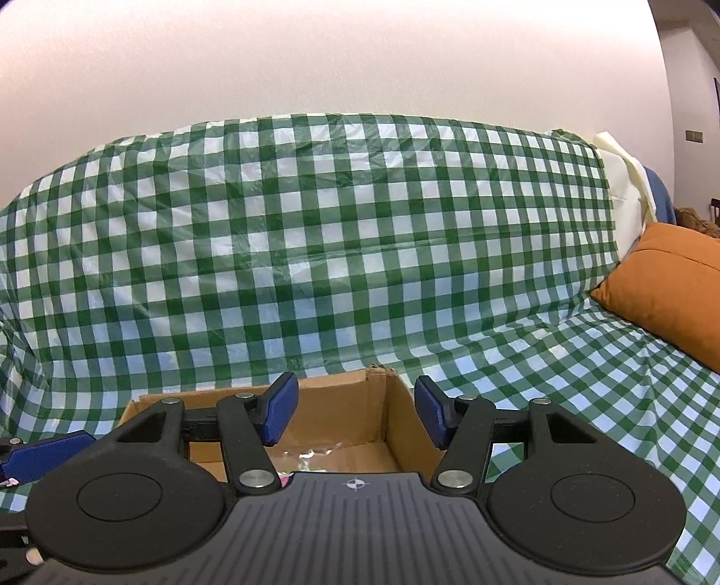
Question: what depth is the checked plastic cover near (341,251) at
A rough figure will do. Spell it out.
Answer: Five hundred forty-seven millimetres

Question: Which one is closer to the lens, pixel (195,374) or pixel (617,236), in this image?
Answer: Pixel (195,374)

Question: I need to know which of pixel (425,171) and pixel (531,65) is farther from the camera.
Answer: Pixel (531,65)

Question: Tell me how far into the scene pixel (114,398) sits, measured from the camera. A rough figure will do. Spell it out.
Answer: Four hundred forty-four millimetres

